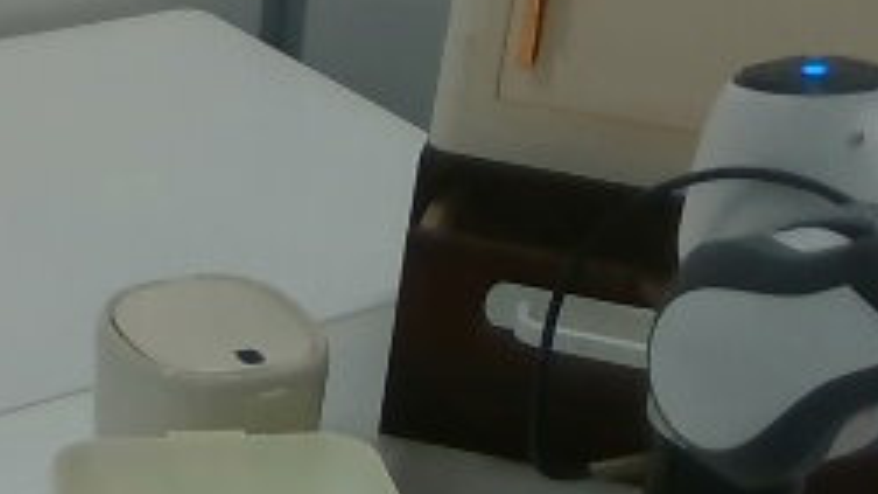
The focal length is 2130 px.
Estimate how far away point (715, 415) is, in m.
0.85
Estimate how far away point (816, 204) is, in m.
0.92
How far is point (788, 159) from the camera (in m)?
0.91
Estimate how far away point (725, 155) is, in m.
0.93
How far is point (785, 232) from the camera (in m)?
0.86
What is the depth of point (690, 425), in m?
0.86
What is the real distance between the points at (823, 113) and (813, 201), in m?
0.04
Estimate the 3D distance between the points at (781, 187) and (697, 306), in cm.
10.6
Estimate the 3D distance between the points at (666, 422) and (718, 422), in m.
0.16
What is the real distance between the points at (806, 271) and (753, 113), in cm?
13.2
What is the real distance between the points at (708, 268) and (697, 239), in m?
0.11
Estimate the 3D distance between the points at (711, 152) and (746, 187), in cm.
2.5
